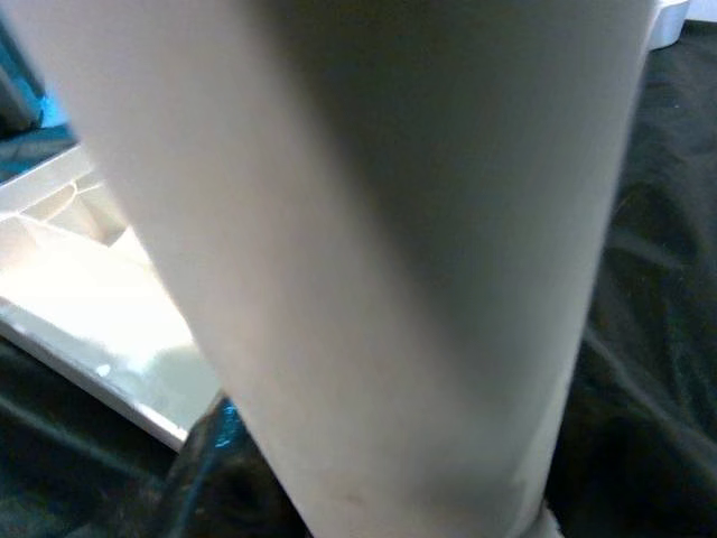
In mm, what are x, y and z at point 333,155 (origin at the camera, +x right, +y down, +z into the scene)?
(-2, -10, 43)

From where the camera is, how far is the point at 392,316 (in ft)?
0.165

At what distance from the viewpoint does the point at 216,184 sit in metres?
0.048

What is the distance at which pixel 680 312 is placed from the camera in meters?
0.267

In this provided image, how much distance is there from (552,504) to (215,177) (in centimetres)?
6.1

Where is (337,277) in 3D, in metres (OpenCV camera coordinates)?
(-0.002, 0.001, 0.049)

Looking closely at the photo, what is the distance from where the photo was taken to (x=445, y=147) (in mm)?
42

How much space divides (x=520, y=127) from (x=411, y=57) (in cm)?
1.3

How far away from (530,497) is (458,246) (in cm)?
3.8

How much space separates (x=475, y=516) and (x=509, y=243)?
3.5 cm

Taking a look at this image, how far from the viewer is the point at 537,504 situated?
6.3 cm

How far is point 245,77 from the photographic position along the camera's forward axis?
41mm

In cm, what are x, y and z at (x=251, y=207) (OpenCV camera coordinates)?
(-1.1, -0.6, 4.8)

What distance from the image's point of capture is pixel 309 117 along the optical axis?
1.67 inches

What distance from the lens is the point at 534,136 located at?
44 millimetres

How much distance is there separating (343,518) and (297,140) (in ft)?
0.158

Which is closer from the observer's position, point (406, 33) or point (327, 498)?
point (406, 33)

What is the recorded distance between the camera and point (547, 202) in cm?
4.9

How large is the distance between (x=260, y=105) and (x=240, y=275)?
0.77 inches
